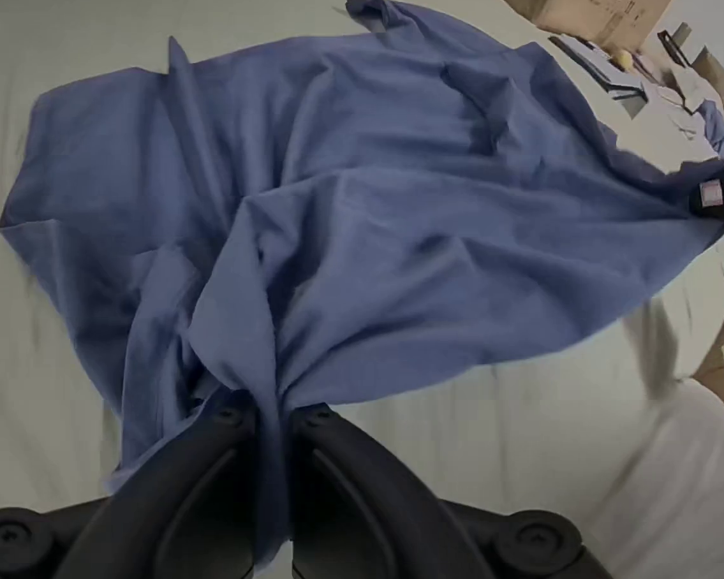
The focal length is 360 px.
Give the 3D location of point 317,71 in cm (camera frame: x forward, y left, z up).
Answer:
(23.3, 2.7, 15.9)

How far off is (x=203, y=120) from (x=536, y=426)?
0.292 metres

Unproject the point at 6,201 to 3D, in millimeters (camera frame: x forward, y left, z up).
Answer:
(147, 224, 50)

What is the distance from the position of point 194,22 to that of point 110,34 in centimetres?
8.8

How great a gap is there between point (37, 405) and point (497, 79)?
435mm

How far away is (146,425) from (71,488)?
0.063 meters

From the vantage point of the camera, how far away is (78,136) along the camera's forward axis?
6.66 inches

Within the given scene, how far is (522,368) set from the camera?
23.0 centimetres

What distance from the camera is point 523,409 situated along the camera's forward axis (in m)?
0.221

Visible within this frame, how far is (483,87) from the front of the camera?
29.3 cm

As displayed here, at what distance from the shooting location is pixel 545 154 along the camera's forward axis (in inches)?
11.06

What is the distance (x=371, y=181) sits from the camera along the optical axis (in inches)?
7.82

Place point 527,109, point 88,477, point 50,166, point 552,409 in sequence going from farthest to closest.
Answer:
point 527,109, point 552,409, point 50,166, point 88,477

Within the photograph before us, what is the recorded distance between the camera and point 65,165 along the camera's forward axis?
0.162m

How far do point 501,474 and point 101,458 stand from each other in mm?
222

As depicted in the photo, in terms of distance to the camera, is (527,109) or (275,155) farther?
(527,109)

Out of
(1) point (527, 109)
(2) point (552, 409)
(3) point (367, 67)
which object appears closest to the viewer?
(2) point (552, 409)

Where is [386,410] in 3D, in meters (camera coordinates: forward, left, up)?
(0.194, -0.015, -0.066)

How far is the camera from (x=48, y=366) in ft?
0.451

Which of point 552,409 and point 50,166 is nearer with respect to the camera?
point 50,166

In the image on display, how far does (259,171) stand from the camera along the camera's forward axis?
7.47 inches

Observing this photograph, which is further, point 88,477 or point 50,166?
point 50,166

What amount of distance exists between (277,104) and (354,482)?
224 millimetres
